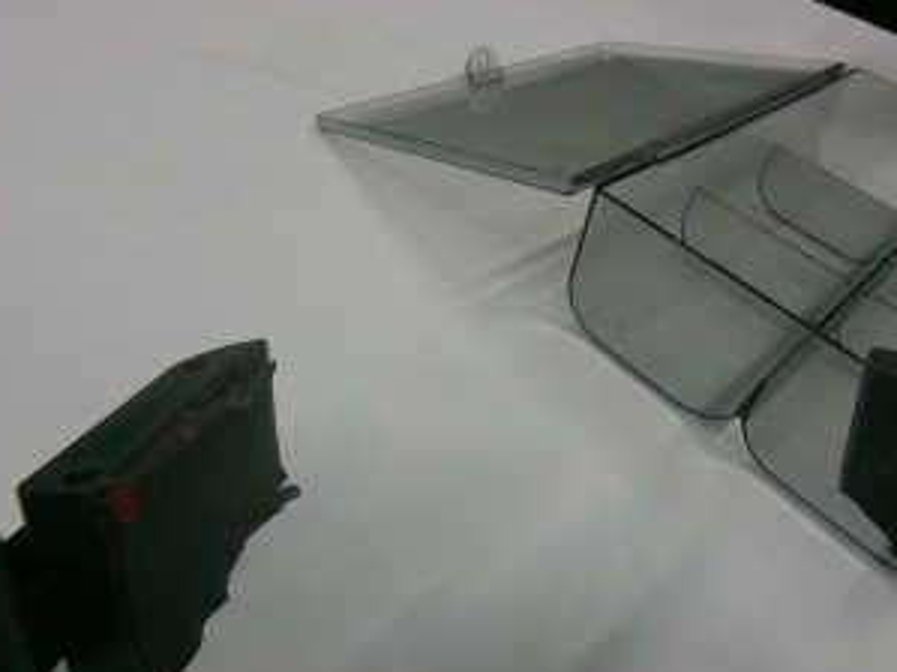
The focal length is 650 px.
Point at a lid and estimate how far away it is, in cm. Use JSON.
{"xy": [556, 121], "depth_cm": 28.2}
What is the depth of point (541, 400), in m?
0.174
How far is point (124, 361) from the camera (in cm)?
16.0
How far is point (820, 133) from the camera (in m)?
0.281
